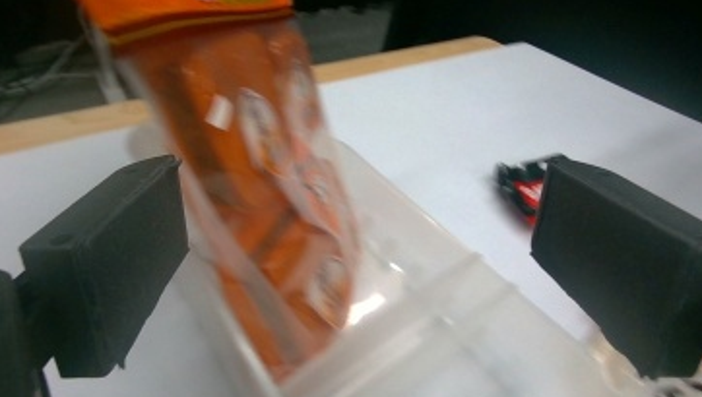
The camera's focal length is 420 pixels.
camera range to the bag near 260,181:
15.6 cm.
the point at 158,210 distance from viewpoint:
8.0 cm.
estimated depth of the point at 346,386:
22.0 cm.
the point at 693,306 depth from viewpoint:
6.9 cm.
foreground pick, the point at 270,124 vs the point at 136,208:
The point at 136,208.
farther one between the point at 638,248 and the point at 592,134:
The point at 592,134.
true distance the bag near 260,181 to the point at 158,210:
7.7 cm.
